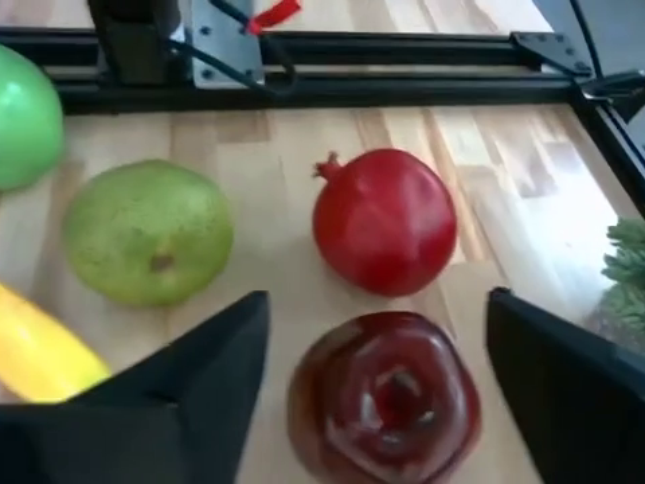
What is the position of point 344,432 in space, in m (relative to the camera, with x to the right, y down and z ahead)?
(0.008, 0.065, 0.150)

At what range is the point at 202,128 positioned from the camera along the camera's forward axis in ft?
1.06

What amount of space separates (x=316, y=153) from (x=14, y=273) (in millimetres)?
201

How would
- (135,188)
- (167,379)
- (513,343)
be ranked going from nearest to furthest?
(167,379)
(513,343)
(135,188)

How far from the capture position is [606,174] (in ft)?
1.13

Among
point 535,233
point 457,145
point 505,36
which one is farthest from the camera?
point 505,36

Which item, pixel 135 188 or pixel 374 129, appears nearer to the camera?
pixel 135 188

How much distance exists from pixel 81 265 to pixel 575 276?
298 millimetres

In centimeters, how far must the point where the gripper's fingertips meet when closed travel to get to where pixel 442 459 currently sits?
7.7

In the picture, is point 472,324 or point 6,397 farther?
point 472,324

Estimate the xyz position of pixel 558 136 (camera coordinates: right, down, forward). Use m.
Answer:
(0.205, -0.091, 0.364)

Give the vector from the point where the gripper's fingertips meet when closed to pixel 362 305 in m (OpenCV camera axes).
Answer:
(0.008, 0.021, 0.154)

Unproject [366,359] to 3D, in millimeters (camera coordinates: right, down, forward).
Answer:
(16, 42, 157)

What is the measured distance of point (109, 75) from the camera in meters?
0.31

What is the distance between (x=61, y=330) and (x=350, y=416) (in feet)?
0.47

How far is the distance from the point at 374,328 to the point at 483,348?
0.12 metres

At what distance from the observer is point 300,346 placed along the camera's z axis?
24.6cm

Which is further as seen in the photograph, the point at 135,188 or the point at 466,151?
the point at 466,151

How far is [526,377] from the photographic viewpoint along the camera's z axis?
0.273 ft

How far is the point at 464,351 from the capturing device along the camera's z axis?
253 millimetres

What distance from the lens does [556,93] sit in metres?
0.38

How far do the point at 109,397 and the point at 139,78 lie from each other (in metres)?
0.29

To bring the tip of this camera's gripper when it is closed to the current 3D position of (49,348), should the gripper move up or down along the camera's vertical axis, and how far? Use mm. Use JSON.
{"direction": "down", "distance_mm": 30}

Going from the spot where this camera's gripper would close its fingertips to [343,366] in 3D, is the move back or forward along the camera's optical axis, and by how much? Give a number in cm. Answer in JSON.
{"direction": "forward", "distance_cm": 5.0}

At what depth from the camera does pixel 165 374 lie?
66mm

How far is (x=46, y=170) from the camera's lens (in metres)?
0.28

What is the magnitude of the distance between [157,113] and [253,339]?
0.28 meters
